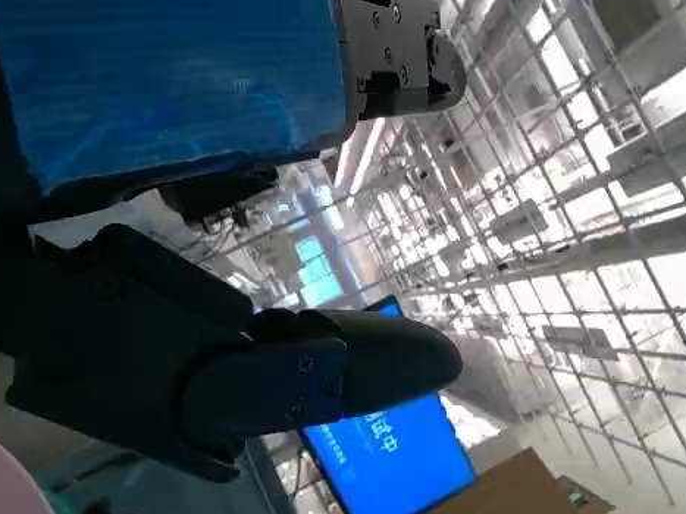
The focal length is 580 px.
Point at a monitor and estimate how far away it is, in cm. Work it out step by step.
Position in the image: (392, 463)
Endpoints: (332, 488), (450, 423)
Size in pixels = sqrt((450 - 332)^2 + (488 - 423)^2) = 135 px
Real size: about 32.4 cm
Depth = focal length * real size / size in pixels = 580 * 32.4 / 135 = 139.2 cm
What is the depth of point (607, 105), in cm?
354.3
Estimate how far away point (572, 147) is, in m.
4.059
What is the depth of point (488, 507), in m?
3.507
